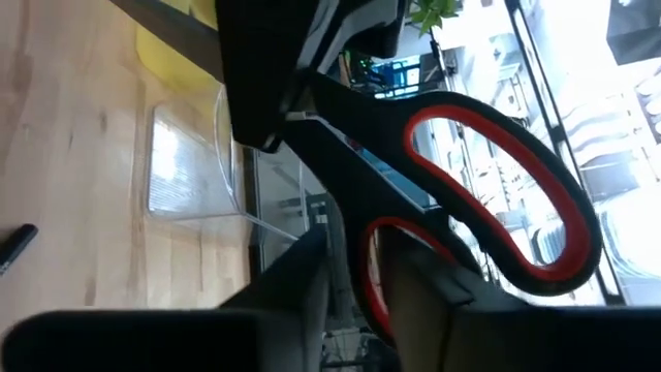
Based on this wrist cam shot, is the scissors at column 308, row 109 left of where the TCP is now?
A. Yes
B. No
A.
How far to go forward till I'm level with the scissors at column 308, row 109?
19 millimetres
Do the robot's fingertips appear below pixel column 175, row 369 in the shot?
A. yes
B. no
B.
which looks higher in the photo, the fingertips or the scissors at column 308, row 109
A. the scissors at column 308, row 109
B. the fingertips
A.
